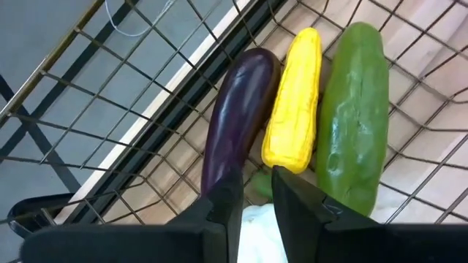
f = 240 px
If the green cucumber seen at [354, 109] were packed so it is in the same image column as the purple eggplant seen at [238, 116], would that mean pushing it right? No
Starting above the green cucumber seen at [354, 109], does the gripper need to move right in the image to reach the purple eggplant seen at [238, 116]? No
